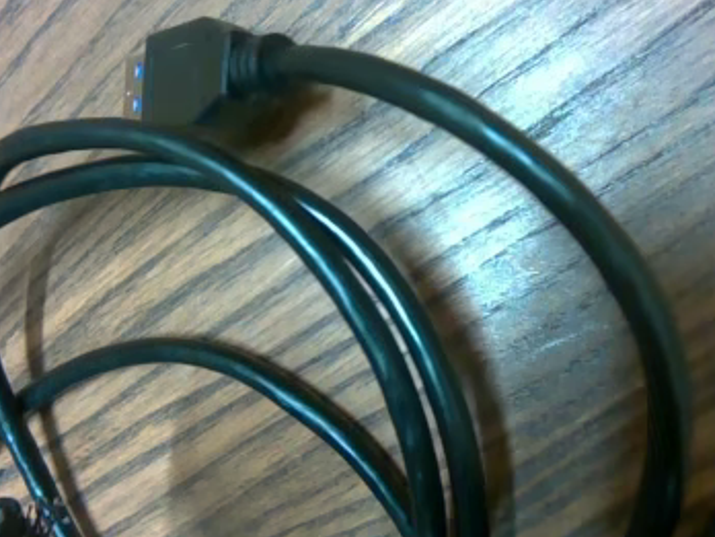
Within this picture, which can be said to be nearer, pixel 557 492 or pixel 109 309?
pixel 557 492

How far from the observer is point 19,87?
0.140 meters

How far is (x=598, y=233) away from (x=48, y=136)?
3.61 inches

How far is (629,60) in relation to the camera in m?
0.097

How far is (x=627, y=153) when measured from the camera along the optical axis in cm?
9.8

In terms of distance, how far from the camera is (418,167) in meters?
0.110

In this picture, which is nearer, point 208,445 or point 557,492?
point 557,492

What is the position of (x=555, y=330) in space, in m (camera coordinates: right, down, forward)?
(0.031, 0.010, 0.103)

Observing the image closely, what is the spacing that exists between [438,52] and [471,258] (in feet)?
0.109

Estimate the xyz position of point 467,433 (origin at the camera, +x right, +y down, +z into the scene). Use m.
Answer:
(0.017, 0.025, 0.099)

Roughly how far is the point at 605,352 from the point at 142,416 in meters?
0.088

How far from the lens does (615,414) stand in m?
0.100

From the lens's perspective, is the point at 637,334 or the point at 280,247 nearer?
the point at 637,334

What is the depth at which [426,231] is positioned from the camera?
0.110 meters

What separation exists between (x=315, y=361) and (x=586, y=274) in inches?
1.91

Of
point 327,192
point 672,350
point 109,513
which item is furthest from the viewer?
point 109,513

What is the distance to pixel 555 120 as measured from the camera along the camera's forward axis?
10.1cm

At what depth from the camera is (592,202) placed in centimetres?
9.2

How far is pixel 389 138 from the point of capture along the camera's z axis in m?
0.111

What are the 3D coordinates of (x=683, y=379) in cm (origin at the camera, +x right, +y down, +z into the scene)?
(4.6, 1.6, 9.2)

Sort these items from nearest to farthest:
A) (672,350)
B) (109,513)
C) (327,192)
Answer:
(672,350)
(327,192)
(109,513)

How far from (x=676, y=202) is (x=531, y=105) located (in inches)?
1.02

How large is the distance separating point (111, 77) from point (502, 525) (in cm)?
10.9
